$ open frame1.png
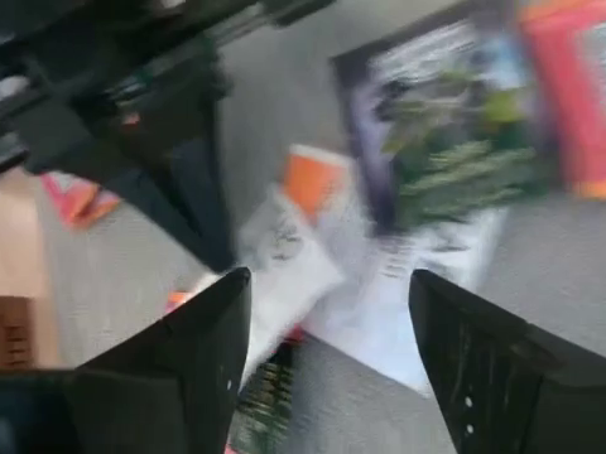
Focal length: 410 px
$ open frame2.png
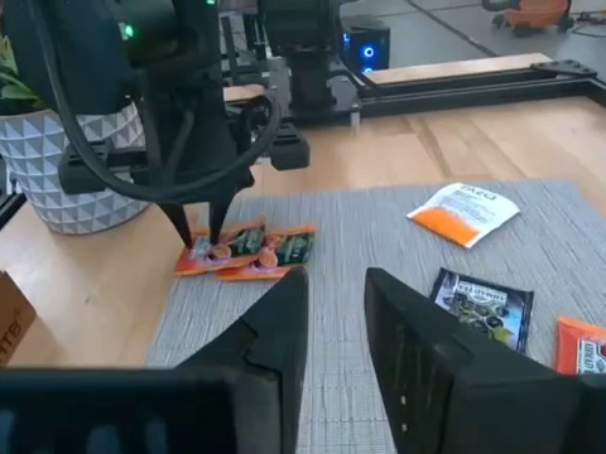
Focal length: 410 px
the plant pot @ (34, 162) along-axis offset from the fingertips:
0.26m
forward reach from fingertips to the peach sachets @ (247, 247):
0.23m
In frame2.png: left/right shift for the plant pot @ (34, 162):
left 0.24m
